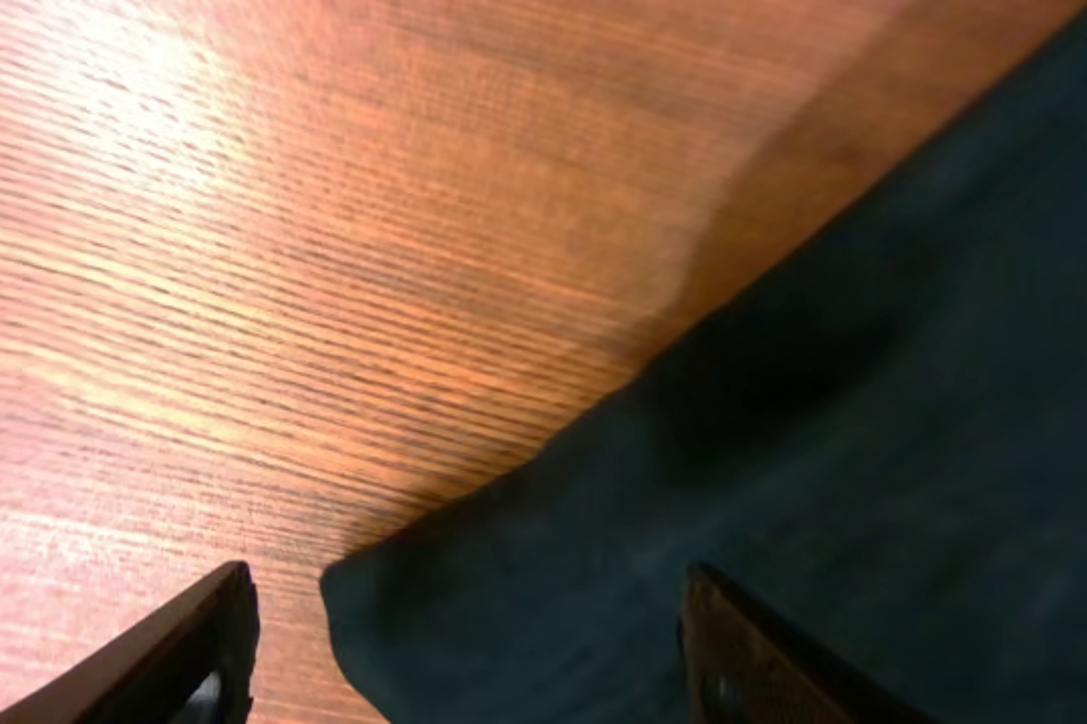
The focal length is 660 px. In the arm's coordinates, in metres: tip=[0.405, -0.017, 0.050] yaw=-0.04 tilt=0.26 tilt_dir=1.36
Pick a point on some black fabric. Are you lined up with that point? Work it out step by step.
Black fabric: at (856, 449)
Spot straight below the gripper: (459, 455)
Gap right in the image ~ 0.096 m
Gap up in the image ~ 0.001 m
Image right, in the arm's axes = (cos(yaw), sin(yaw)) = (cos(-0.04), sin(-0.04)) = (0.999, -0.040)
Image up, in the arm's axes = (-sin(yaw), cos(yaw)) = (0.040, 0.999)
Move = gap right * image right + gap up * image up = 0.096 * (0.999, -0.040) + 0.001 * (0.040, 0.999) = (0.096, -0.003) m
Goal = tip + move = (0.405, -0.017) + (0.096, -0.003) = (0.501, -0.020) m
Length of the move = sqrt(0.096**2 + (-0.003)**2) = 0.096 m
Lined up (within 0.02 m)? 0.096 >= 0.02, so no
